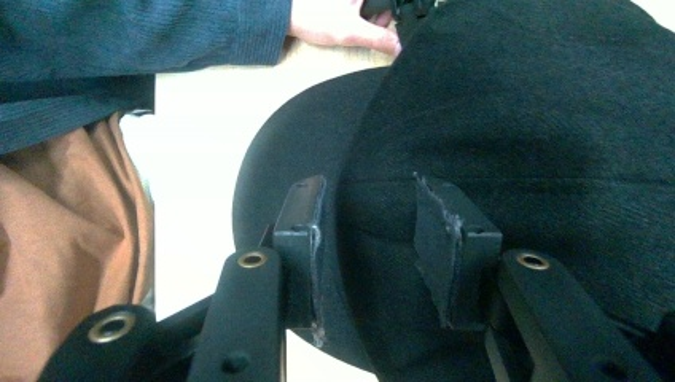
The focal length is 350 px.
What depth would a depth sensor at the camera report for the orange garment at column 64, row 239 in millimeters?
300
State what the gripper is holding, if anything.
nothing; the jaws are open
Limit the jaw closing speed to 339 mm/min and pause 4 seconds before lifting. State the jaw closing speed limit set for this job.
The jaw closing speed limit is 339 mm/min.
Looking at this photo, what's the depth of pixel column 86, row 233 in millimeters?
314
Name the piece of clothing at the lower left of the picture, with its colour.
orange-brown trousers or similar garment
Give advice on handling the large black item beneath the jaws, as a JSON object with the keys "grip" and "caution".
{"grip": "pinch it gently by an edge", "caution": "avoid crushing or creasing the fabric"}
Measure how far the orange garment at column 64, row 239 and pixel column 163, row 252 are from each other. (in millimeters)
80
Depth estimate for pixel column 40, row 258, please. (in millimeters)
288
